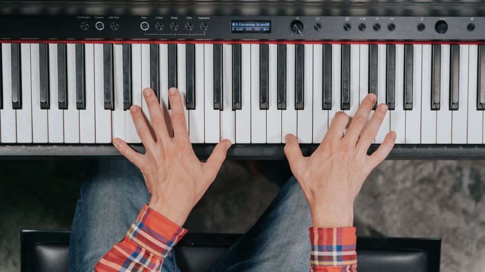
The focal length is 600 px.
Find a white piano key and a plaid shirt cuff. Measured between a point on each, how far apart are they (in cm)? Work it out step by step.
White piano key: pixel (100, 99), depth ≈ 90.5 cm
Plaid shirt cuff: pixel (333, 247), depth ≈ 85.7 cm
Difference in the image plane ≈ 40.9 cm
Depth difference = 90.5 - 85.7 = 4.8 cm
Distance = sqrt(difference in the image plane^2 + depth difference^2) = sqrt(40.9^2 + 4.8^2) = 41.2 cm
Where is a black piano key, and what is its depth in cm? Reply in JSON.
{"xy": [127, 77], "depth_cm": 89.9}
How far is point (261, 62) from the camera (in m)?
0.906
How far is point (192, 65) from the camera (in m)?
0.901
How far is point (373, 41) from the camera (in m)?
0.910
